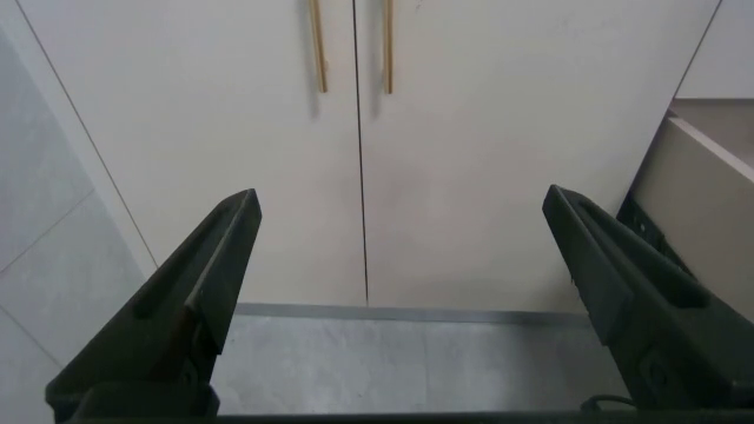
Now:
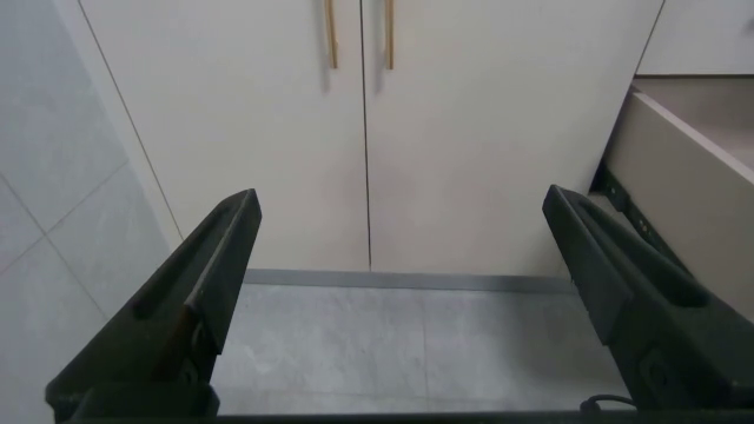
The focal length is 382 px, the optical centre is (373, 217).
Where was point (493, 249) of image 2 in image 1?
[502, 283]
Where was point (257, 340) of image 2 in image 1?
[243, 382]
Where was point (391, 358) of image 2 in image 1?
[390, 403]
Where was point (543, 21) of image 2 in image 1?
[569, 38]
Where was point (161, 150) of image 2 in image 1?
[131, 179]
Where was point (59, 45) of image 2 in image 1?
[1, 64]
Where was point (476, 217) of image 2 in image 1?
[485, 251]
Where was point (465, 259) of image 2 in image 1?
[472, 294]
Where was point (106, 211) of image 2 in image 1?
[67, 250]
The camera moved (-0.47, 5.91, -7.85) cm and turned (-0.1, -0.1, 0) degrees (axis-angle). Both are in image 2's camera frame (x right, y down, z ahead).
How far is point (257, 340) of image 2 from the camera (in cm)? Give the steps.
In image 1: (243, 382)
Lens distortion: small
With the camera's turn undone = (243, 382) rotated by (0.1, 0.1, 0) degrees = (244, 381)
Disparity in y = 381 - 340 = 41 px
Pixels from centre = 381 - 217 = 164 px
Depth = (focal length × move down - pixels from centre × move ahead) / disparity = (382 × 5.91 - 164 × (-7.85)) / 41 = (2257.62 - (-1287.4)) / 41 = 3545.02 / 41 = 86.5 cm
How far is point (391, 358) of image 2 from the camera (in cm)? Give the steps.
In image 1: (390, 403)
Lens distortion: small
With the camera's turn undone = (390, 403) rotated by (0.1, 0.1, 0) degrees = (391, 402)
Disparity in y = 402 - 358 = 44 px
Pixels from centre = 402 - 217 = 185 px
Depth = (focal length × move down - pixels from centre × move ahead) / disparity = (382 × 5.91 - 185 × (-7.85)) / 44 = (2257.62 - (-1452.25)) / 44 = 3709.87 / 44 = 84.3 cm
